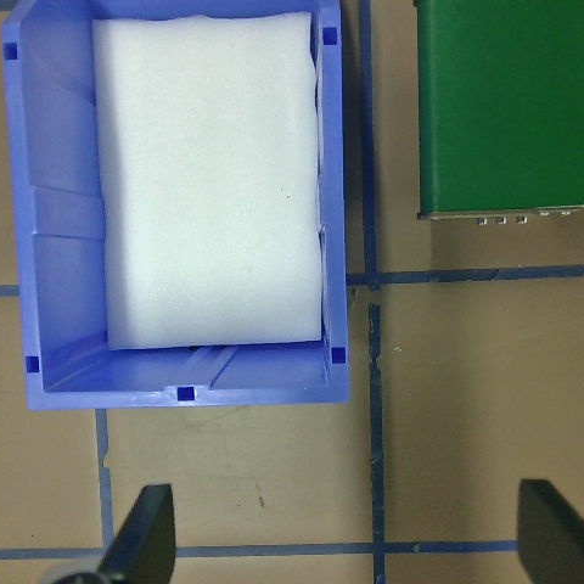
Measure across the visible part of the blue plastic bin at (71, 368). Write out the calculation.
True size: about 20.0 cm
Edges: (14, 205), (342, 198)
Size in the image = sqrt((342 - 14)^2 + (205 - 198)^2) = 328 px
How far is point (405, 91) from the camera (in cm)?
46.2
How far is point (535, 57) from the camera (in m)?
0.391
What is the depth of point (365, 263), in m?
0.475
